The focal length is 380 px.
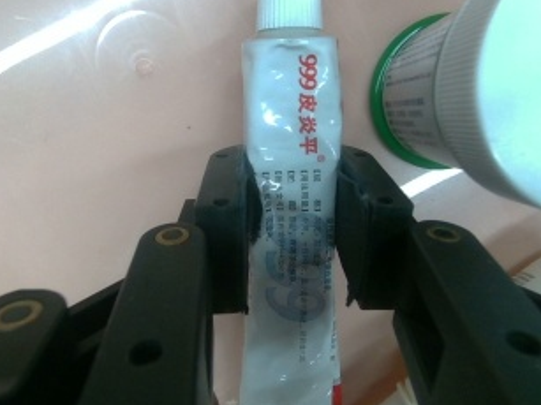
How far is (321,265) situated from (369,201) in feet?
0.085

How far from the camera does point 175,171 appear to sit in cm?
10.6

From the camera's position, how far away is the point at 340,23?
9.8cm

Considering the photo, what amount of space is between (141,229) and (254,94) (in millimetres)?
55

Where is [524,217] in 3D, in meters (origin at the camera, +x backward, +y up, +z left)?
(-0.111, -0.004, -0.074)

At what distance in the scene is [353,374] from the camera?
0.400ft

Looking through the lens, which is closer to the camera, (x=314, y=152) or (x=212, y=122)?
(x=314, y=152)

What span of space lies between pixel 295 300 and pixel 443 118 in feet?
0.193

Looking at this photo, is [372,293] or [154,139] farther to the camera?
[154,139]

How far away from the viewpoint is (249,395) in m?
0.108

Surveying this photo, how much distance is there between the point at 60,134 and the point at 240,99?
50 mm

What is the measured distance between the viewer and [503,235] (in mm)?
112

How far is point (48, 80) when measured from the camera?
100 mm

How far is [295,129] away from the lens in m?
0.080

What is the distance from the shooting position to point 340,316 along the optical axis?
0.377 feet

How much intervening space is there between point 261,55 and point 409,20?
0.046 m

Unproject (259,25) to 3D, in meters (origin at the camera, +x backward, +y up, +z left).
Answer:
(-0.087, 0.040, 0.002)

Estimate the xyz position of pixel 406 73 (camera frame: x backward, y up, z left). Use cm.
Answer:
(-8.0, 2.7, -2.9)

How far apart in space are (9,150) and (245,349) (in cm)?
8.5

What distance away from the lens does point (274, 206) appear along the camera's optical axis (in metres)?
0.087

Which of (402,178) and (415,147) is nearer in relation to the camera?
(415,147)
